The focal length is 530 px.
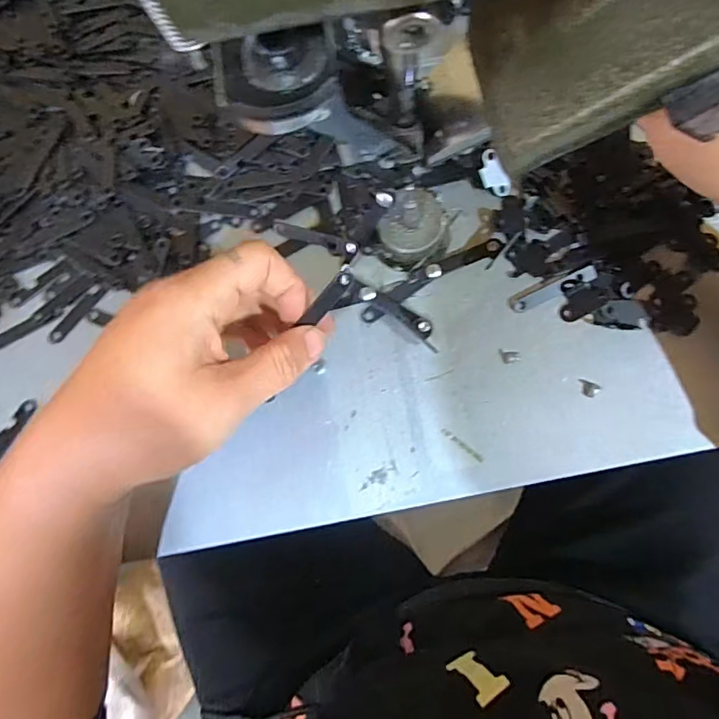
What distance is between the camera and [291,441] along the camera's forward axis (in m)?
0.307

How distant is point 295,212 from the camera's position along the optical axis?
1.024ft

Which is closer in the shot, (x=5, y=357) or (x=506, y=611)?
(x=5, y=357)

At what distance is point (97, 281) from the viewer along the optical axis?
32.4 cm

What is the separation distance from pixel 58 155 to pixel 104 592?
0.800 feet

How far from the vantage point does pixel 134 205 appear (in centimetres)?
31.7

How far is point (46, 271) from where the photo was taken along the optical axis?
327 mm

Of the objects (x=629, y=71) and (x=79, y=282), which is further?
(x=79, y=282)

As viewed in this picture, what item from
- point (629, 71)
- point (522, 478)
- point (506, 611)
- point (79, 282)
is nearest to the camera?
point (629, 71)

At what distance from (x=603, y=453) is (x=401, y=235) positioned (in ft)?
0.529

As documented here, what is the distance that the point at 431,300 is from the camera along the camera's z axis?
11.78 inches

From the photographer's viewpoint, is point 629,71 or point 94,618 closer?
point 629,71

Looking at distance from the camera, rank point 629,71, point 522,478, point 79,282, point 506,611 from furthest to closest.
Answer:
point 506,611 > point 79,282 > point 522,478 > point 629,71

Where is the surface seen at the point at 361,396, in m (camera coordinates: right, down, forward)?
(0.003, 0.018, 0.302)

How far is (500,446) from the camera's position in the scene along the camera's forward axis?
0.959 ft

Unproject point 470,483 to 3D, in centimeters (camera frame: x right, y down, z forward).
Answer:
(6.1, 6.4, 29.3)

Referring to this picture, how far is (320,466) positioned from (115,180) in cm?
20.6

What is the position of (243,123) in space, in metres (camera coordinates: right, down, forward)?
(-0.069, -0.143, 0.306)

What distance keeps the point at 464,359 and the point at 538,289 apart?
5.9 cm

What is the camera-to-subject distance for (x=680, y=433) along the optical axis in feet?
0.919

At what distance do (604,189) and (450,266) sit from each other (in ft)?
0.330

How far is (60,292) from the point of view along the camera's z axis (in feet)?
1.069

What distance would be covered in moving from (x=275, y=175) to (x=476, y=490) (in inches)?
8.37
